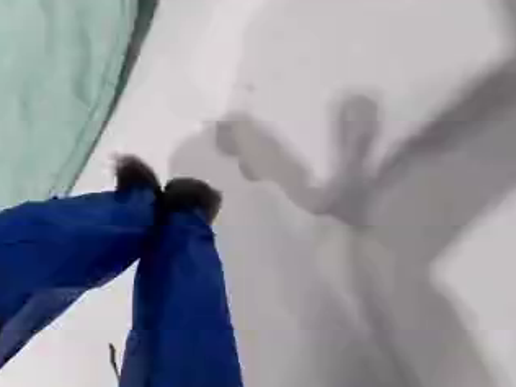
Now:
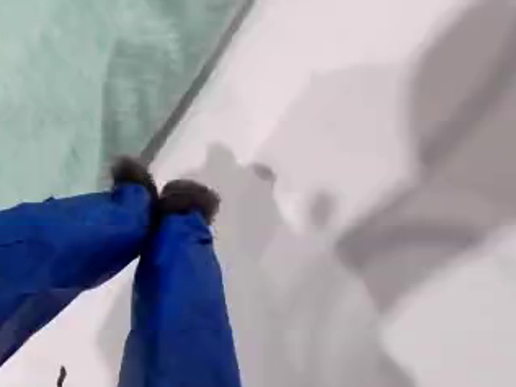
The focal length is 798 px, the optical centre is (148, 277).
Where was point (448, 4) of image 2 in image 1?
out of view
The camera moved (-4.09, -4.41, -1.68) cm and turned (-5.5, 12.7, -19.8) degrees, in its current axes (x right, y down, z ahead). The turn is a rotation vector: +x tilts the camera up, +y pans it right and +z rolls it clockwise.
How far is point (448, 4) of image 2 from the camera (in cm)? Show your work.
Same point in image 1: out of view, so can't triangulate
Depth ≈ 18.9 cm
